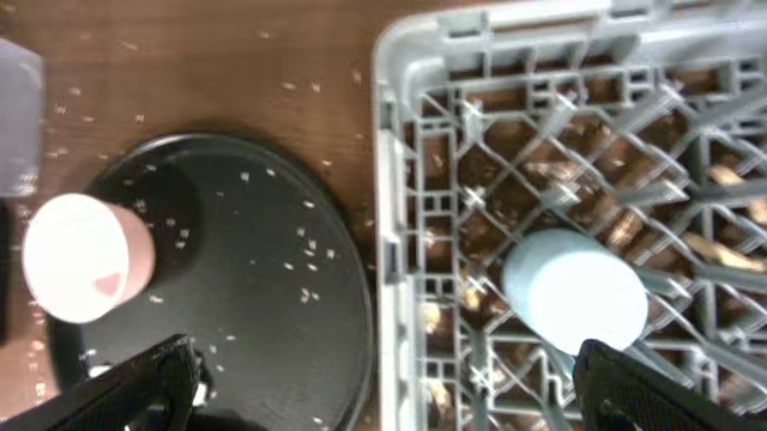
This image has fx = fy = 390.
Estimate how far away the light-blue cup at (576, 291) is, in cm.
20.6
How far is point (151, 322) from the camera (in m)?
0.397
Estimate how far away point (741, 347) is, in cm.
26.3
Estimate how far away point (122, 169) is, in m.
0.400
